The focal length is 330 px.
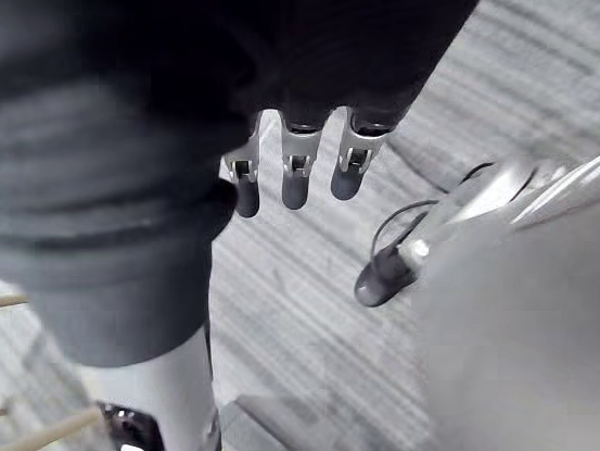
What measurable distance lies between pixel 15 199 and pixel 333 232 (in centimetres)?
55.9

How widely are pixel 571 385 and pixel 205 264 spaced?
0.485 feet

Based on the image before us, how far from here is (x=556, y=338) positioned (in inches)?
5.42

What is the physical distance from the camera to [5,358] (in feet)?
2.696

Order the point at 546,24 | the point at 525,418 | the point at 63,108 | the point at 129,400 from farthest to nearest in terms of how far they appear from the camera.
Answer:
the point at 546,24
the point at 525,418
the point at 129,400
the point at 63,108

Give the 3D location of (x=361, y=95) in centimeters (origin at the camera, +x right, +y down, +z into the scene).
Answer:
(1.5, -3.1, 8.1)

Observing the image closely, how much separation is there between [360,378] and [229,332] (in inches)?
10.39

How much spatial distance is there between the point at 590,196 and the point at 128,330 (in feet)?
0.789

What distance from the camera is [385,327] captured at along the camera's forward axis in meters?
0.561

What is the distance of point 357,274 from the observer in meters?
0.579

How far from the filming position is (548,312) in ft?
0.478

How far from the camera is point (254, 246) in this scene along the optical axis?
0.632 meters

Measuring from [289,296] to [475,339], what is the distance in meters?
0.444

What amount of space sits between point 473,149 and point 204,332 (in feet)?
1.876

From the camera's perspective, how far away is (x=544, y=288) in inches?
6.01

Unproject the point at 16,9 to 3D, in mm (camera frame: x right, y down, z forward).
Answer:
(-28, -21, 31)

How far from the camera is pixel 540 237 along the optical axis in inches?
7.22

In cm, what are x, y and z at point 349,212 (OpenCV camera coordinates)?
(8.7, -2.3, 58.5)

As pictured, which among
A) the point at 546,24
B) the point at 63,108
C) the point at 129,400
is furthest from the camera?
the point at 546,24

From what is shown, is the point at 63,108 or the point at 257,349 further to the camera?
the point at 257,349

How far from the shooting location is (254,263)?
631mm

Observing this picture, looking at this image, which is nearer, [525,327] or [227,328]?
[525,327]
